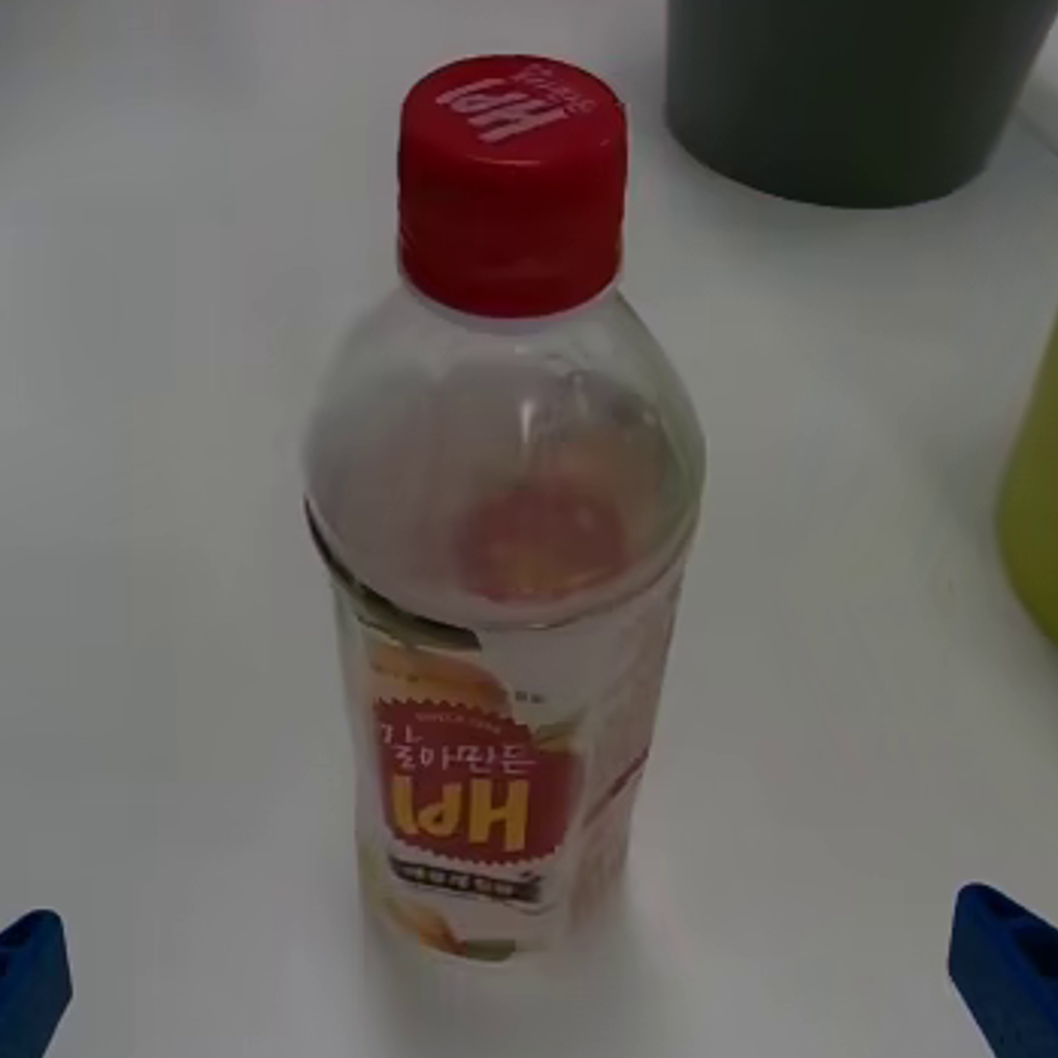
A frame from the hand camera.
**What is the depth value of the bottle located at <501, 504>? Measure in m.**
Approximately 0.174 meters.

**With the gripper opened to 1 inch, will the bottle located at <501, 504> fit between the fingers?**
Nope.

